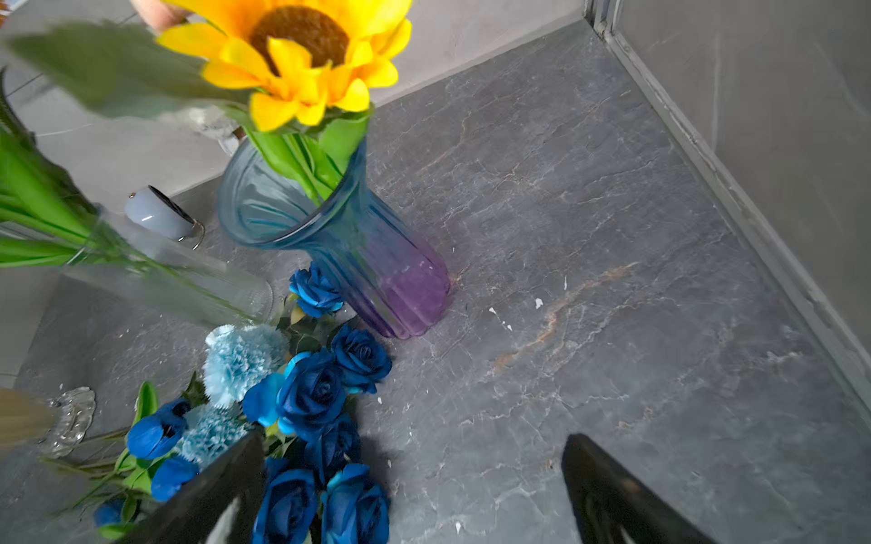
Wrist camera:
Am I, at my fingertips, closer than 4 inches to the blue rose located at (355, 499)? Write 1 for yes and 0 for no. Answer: 0
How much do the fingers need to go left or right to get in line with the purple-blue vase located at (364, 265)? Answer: 4.4 centimeters to the left or so.
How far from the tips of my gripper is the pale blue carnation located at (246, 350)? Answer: 26.6 centimeters, roughly.
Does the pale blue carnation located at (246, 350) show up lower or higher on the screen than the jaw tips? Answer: The pale blue carnation located at (246, 350) is higher in the camera image.
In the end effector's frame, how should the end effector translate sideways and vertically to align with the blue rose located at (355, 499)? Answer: The sideways and vertical offset from the gripper's axis to the blue rose located at (355, 499) is 5.5 centimeters to the left and 18.6 centimeters down.
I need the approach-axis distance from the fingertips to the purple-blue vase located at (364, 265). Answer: Roughly 14.6 centimeters ahead of the tips.
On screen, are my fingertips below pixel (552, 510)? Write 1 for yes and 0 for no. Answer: 0.
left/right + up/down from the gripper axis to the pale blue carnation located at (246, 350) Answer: Go 17.2 centimeters to the left and 10.9 centimeters down.
